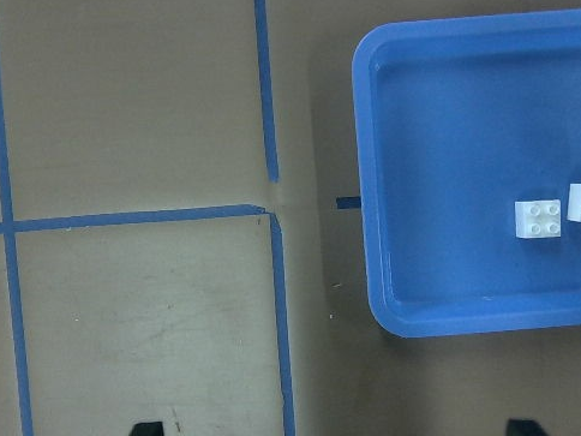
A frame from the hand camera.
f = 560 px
Operator: Is the blue tray near <485, 113> farther from the left or right edge of the photo?
1) right
2) left
Robot: 2
Operator: When the blue tray near <485, 113> is dragged toward the photo's centre, which side of it trails, left or right?
1) right
2) left
Robot: 1
